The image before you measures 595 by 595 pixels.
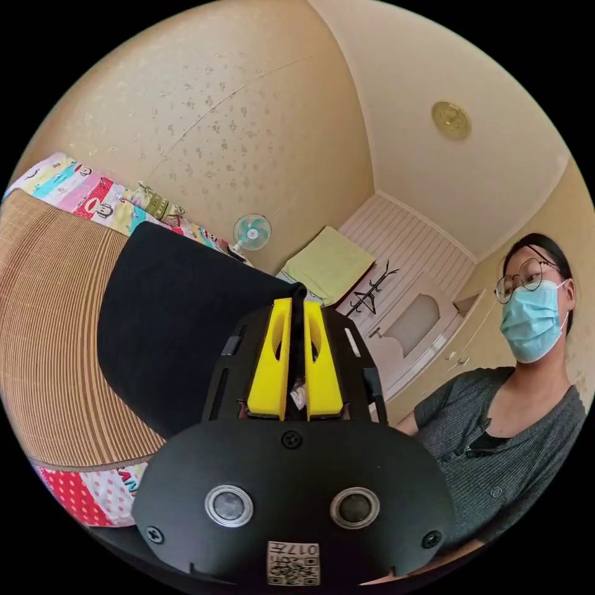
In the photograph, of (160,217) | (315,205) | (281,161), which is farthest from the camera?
(315,205)

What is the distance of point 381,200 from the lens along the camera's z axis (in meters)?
2.886

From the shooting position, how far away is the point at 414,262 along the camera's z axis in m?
2.570

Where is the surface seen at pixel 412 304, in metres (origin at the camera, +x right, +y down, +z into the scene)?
(1.884, -0.001, 2.563)

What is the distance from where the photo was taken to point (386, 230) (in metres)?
2.799

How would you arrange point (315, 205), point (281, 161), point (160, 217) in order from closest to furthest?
point (160, 217) → point (281, 161) → point (315, 205)

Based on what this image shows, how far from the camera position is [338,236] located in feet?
9.226

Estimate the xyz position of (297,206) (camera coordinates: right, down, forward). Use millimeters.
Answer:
(-24, -1377, 2238)

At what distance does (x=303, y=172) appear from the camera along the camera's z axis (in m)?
1.878

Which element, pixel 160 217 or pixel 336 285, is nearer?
pixel 160 217

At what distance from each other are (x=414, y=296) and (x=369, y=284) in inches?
31.28

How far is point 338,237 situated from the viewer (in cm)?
281.2

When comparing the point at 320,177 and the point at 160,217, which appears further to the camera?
the point at 320,177

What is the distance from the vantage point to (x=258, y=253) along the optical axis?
2390 millimetres

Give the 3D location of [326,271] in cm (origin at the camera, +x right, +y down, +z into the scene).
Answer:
(42.6, -52.1, 272.4)

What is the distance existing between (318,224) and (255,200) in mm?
1273

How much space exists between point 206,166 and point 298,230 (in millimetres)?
1645

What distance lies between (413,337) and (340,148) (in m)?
3.106

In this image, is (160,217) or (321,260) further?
(321,260)

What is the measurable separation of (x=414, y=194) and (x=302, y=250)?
2246mm

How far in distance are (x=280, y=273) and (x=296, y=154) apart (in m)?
1.797

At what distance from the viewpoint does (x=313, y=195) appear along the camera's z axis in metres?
2.246

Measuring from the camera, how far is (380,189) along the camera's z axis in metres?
2.809
